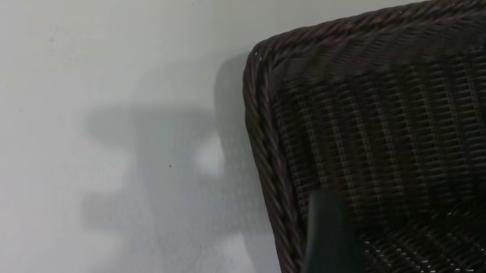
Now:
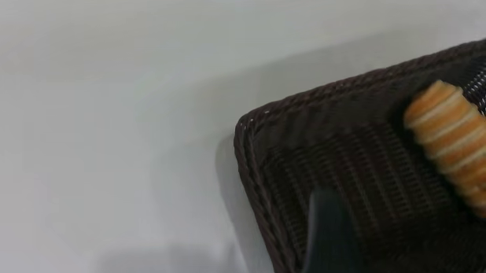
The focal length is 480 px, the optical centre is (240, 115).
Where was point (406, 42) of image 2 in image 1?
out of view
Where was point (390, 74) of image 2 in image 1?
[464, 5]
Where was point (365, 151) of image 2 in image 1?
[401, 96]
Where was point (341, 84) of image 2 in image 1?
[398, 12]
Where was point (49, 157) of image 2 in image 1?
[1, 60]
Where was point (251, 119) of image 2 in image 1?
[270, 49]
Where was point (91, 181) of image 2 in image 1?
[55, 97]
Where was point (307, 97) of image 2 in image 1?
[349, 26]
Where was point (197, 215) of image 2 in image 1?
[186, 152]
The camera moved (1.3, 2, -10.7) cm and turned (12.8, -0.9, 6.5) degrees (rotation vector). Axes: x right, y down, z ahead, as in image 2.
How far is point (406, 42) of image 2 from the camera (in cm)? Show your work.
Same point in image 1: out of view, so can't triangulate
Depth by eye: about 57.4 cm
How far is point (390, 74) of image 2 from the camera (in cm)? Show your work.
Same point in image 1: (464, 5)
Lens distortion: small
Corrected for the turn = (464, 5) rotated by (-12.8, 0.9, -6.5) degrees = (459, 89)
Disparity in x = 459 - 390 = 69 px
Pixels from centre = 459 - 240 = 219 px
Depth = (focal length * move right - pixels from centre * move ahead) / disparity = (480 * 1.3 - 219 * (-10.7)) / 69 = (624 - (-2343.3)) / 69 = 2967.3 / 69 = 43.0 cm
